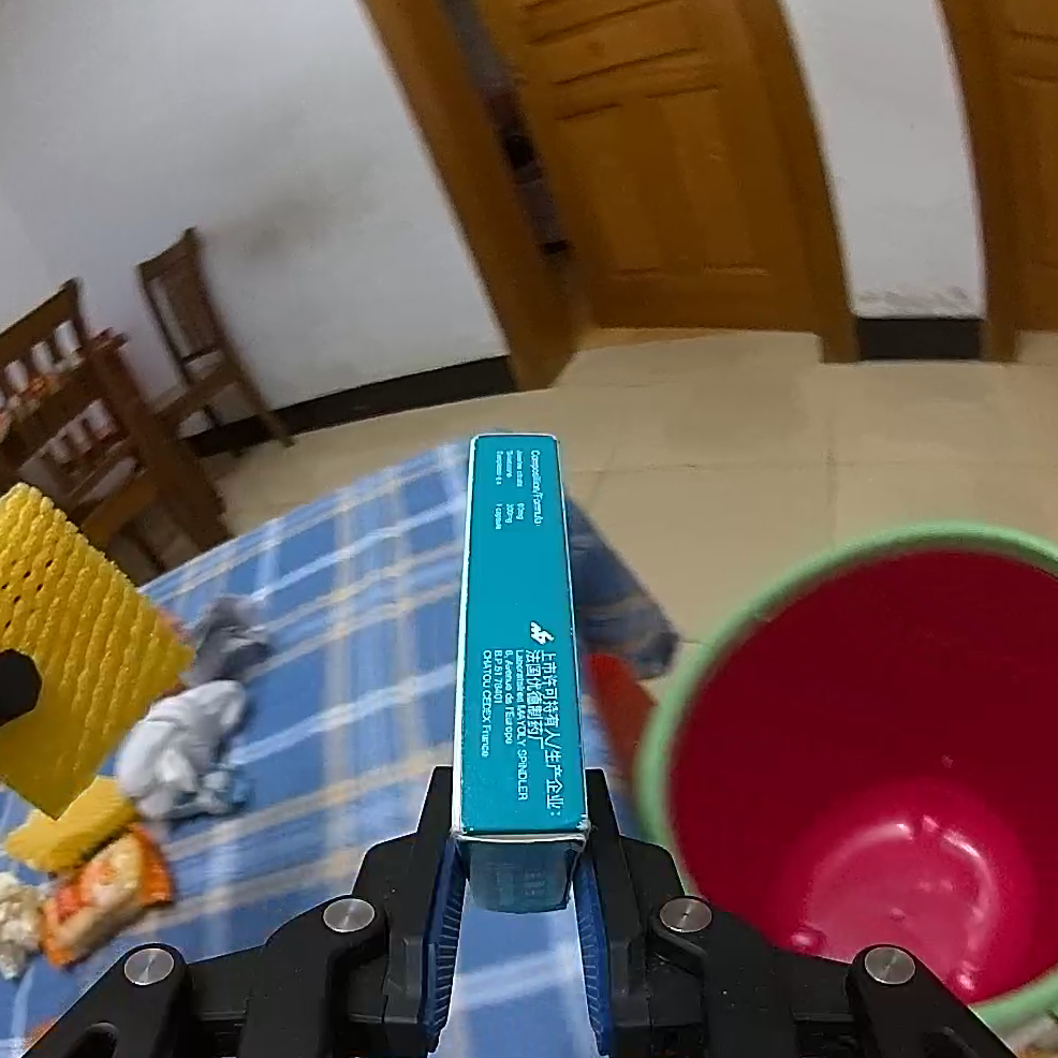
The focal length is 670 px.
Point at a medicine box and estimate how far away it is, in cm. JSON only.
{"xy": [518, 656], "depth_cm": 10.5}
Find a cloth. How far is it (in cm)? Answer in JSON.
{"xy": [347, 581], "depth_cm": 39.8}
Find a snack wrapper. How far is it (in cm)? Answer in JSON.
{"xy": [105, 885], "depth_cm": 24.9}
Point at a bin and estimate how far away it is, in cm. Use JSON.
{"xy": [913, 761], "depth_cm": 40.0}
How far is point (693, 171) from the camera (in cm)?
149.9
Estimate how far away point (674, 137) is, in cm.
145.1
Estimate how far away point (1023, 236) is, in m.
1.160
